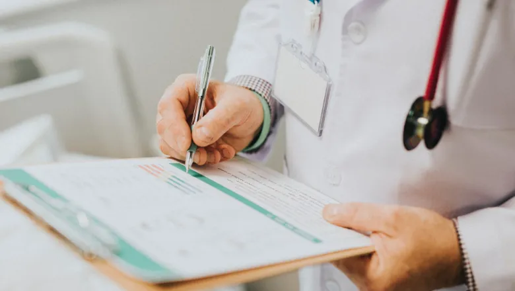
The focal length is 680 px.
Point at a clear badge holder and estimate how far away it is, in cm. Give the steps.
Pixel: (302, 85)
Opposite edges: (286, 42), (320, 135)
Span in the image = √((320 − 286)² + (135 − 42)²) = 99 px
Real span ≈ 10.6 cm
Depth = focal length × real span / span in the image = 680 × 10.6 / 99 = 72.8 cm
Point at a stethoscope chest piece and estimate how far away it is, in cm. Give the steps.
Pixel: (424, 124)
Opposite edges: (410, 150), (440, 106)
Span in the image = √((440 − 410)² + (150 − 106)²) = 53 px
Real span ≈ 4.6 cm
Depth = focal length × real span / span in the image = 680 × 4.6 / 53 = 59.0 cm
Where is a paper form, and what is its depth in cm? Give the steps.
Pixel: (201, 213)
Opposite edges: (27, 170), (368, 239)
Span in the image = √((368 − 27)² + (239 − 170)²) = 348 px
Real span ≈ 29.8 cm
Depth = focal length × real span / span in the image = 680 × 29.8 / 348 = 58.2 cm
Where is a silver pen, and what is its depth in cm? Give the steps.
Pixel: (201, 97)
Opposite edges: (186, 171), (210, 45)
Span in the image = √((210 − 186)² + (171 − 45)²) = 128 px
Real span ≈ 13.1 cm
Depth = focal length × real span / span in the image = 680 × 13.1 / 128 = 69.6 cm
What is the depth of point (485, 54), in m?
0.578
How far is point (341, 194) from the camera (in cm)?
70.5
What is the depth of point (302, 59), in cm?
72.3
